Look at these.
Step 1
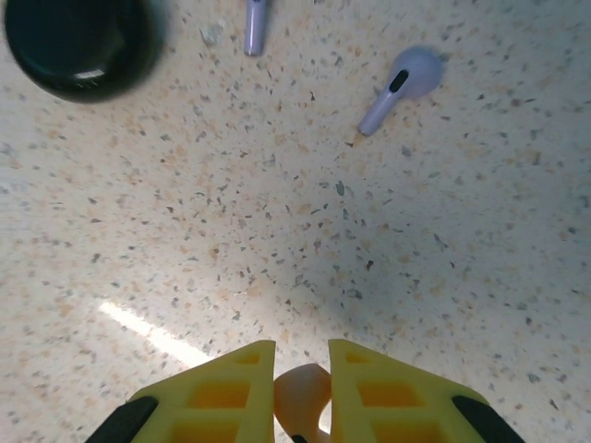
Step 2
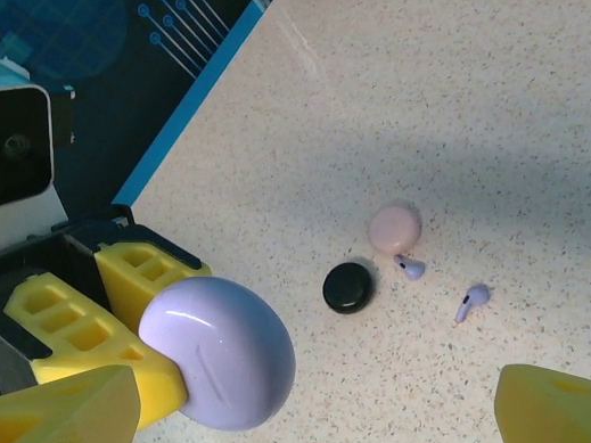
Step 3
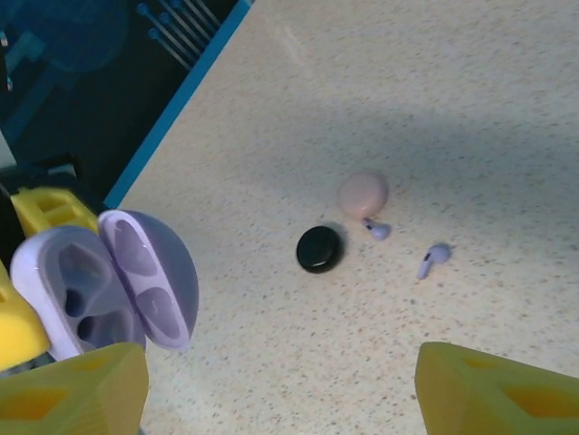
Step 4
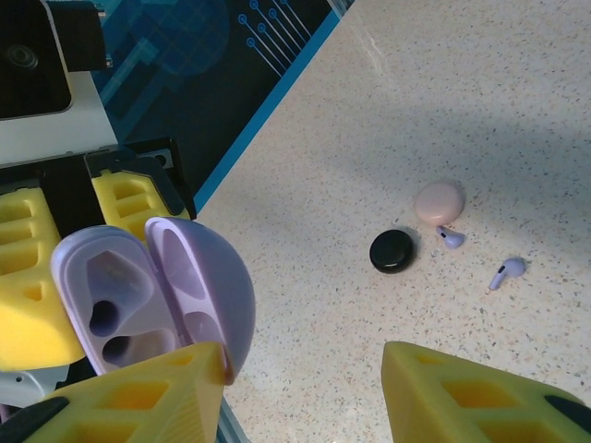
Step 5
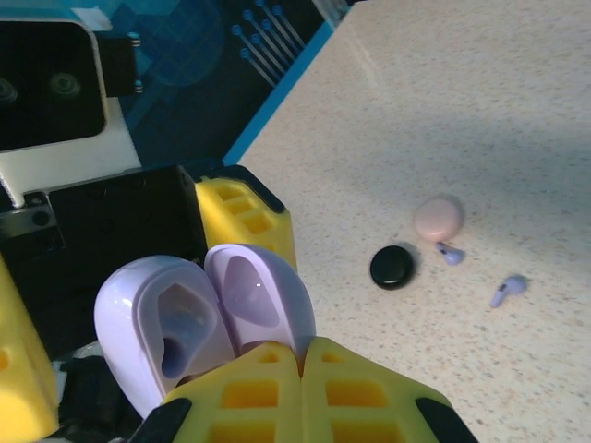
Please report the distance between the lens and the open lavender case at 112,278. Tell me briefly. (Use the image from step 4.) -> It's roughly 8.9 centimeters from the lens.
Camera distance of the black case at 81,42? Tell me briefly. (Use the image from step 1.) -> Depth: 11.5 centimeters.
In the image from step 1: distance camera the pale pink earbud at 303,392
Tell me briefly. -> Maybe 9.1 centimeters.
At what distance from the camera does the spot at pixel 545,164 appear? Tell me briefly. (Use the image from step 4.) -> 33.9 centimeters from the camera.
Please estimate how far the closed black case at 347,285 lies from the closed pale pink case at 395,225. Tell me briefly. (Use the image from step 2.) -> Roughly 7.1 centimeters in a straight line.
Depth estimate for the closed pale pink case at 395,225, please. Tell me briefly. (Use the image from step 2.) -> It's roughly 40.9 centimeters from the lens.
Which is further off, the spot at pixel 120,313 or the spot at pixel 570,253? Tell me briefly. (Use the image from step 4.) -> Looks like the spot at pixel 570,253.
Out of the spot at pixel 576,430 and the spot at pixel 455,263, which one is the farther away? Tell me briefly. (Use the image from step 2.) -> The spot at pixel 455,263, it's more distant.
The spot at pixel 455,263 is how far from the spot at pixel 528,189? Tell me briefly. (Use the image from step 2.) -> It comes to 9.0 centimeters.
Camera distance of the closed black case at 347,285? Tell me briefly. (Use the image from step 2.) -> 40.6 centimeters, roughly.
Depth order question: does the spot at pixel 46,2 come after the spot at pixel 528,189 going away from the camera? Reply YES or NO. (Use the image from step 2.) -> YES
